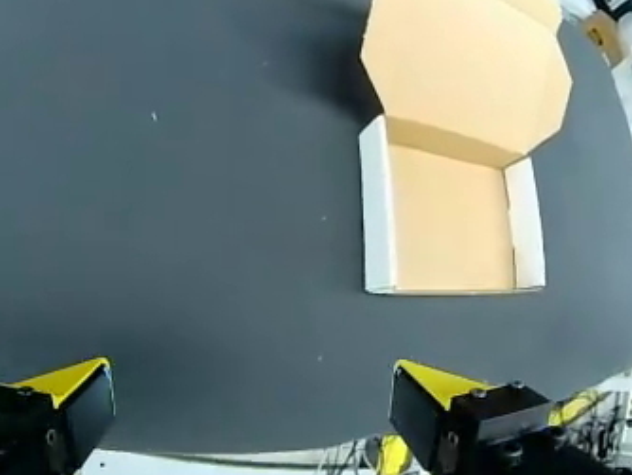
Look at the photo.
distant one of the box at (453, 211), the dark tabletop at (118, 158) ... The box
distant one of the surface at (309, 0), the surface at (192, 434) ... The surface at (309, 0)
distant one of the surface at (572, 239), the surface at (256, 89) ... The surface at (572, 239)
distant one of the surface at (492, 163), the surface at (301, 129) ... The surface at (492, 163)
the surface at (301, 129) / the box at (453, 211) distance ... 0.166 metres
